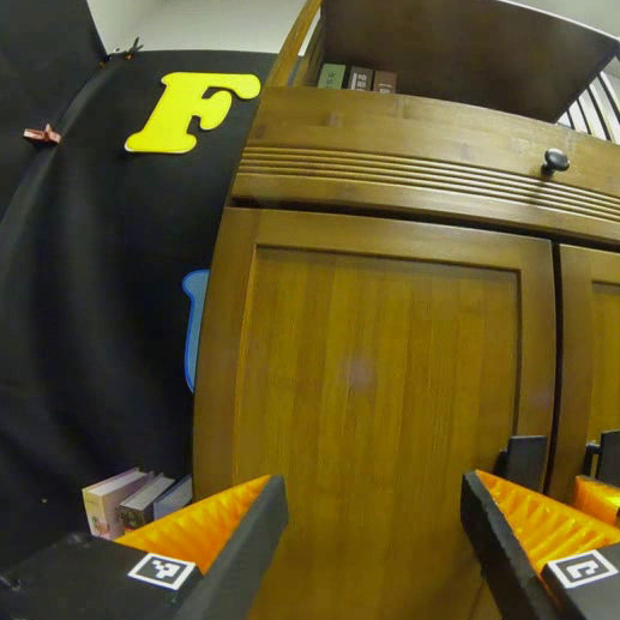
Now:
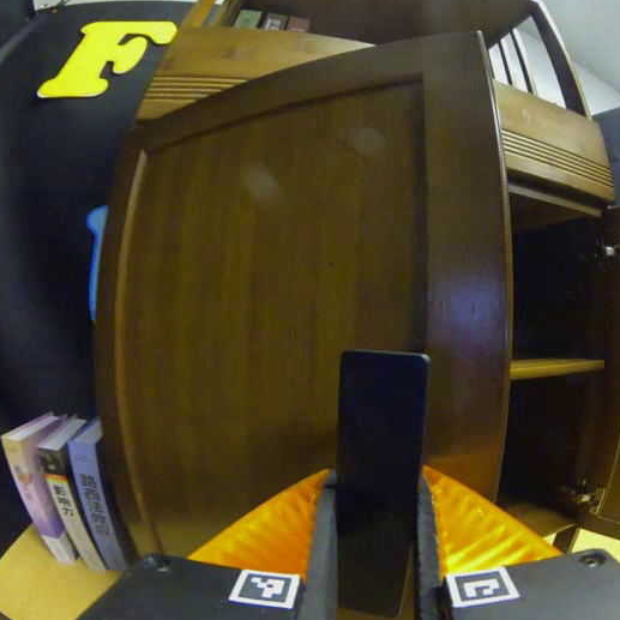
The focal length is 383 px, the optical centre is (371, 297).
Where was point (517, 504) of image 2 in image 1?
hidden
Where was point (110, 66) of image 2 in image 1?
[197, 121]
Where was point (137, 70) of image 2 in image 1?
[225, 126]
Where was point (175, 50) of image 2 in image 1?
[266, 115]
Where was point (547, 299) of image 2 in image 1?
out of view
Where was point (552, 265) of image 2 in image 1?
out of view
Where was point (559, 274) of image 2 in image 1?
out of view
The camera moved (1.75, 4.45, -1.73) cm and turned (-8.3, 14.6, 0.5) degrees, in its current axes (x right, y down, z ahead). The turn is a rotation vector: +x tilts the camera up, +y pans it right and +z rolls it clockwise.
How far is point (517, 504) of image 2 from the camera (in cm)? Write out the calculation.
In image 1: hidden, so can't triangulate
Depth ≈ 46.6 cm
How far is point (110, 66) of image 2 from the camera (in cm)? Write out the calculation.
In image 1: (197, 121)
Lens distortion: too large to triangulate
Depth ≈ 58.2 cm
